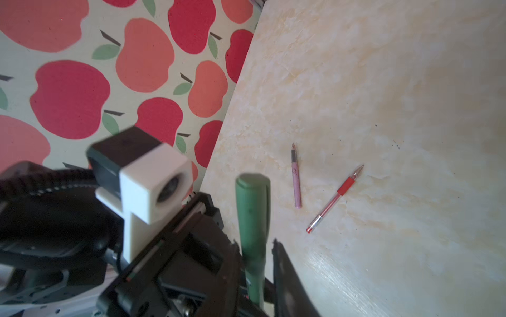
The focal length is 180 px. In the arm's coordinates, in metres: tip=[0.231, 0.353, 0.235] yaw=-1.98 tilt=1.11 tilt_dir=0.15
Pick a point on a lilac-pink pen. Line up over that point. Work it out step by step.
Lilac-pink pen: pixel (294, 152)
Where the gripper would land: (253, 251)
Error right in the image ≈ -0.113 m, after correcting for the viewing angle (in raw pixels, the point is right of the landing spot)
Error up in the image ≈ 0.147 m
Image right, in the arm's axes = (cos(yaw), sin(yaw)) = (cos(-1.98), sin(-1.98)) = (-0.398, -0.917)
Image up, in the arm's axes = (-sin(yaw), cos(yaw)) = (0.917, -0.398)
Move = error right * image right + error up * image up = -0.113 * (-0.398, -0.917) + 0.147 * (0.917, -0.398) = (0.180, 0.045) m
New position = tip + move = (0.231, 0.353) + (0.180, 0.045) = (0.411, 0.398) m
Distance to move = sqrt(0.180^2 + 0.045^2) = 0.186 m
Lined up before the move (within 0.02 m)? 0.186 >= 0.02, so no
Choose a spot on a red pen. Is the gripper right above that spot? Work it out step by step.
Red pen: pixel (352, 177)
Where the gripper would land: (253, 251)
Error right in the image ≈ -0.014 m, after correcting for the viewing angle (in raw pixels, the point is right of the landing spot)
Error up in the image ≈ 0.079 m
Image right, in the arm's axes = (cos(yaw), sin(yaw)) = (cos(-1.98), sin(-1.98)) = (-0.398, -0.917)
Image up, in the arm's axes = (-sin(yaw), cos(yaw)) = (0.917, -0.398)
Move = error right * image right + error up * image up = -0.014 * (-0.398, -0.917) + 0.079 * (0.917, -0.398) = (0.078, -0.019) m
New position = tip + move = (0.231, 0.353) + (0.078, -0.019) = (0.309, 0.334) m
Distance to move = sqrt(0.078^2 + (-0.019)^2) = 0.080 m
Lined up (within 0.02 m)? 0.080 >= 0.02, so no
